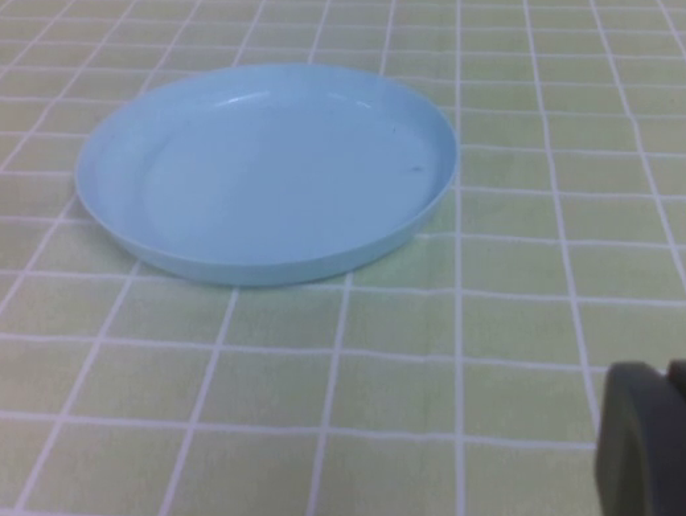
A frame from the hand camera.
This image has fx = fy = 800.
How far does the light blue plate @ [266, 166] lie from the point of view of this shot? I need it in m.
0.44 metres
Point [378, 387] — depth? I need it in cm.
31 centimetres
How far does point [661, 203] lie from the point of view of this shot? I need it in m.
0.40 metres
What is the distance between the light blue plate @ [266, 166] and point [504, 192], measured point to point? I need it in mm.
128 millimetres
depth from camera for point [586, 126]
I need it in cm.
47 centimetres
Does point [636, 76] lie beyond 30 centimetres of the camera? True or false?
True
